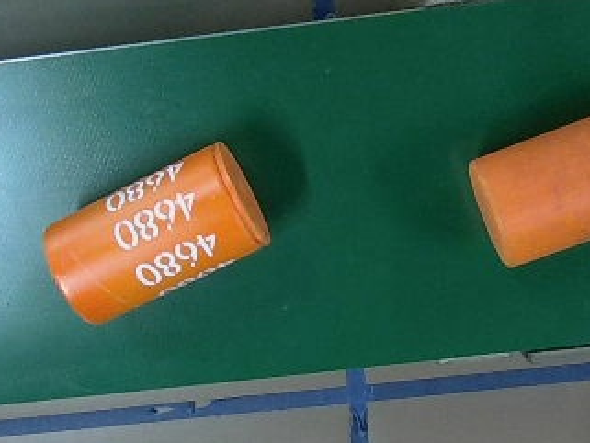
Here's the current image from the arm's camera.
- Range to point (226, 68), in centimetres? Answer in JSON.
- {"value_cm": 35.3}
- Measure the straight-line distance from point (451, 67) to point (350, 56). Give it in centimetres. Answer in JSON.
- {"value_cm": 4.1}
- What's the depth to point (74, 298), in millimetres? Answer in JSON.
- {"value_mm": 346}
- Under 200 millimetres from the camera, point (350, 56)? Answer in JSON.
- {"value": false}
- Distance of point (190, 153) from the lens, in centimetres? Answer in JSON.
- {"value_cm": 36.2}
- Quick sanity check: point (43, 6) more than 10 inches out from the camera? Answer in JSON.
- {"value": true}
